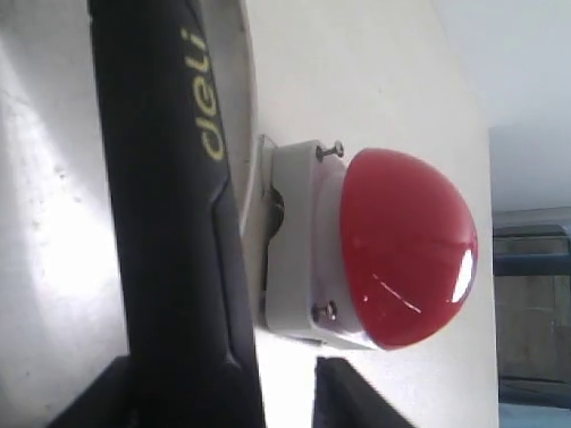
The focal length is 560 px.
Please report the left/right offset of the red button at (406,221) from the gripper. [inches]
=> right by 2.7 in
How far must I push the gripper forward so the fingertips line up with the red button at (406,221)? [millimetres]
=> 110 mm
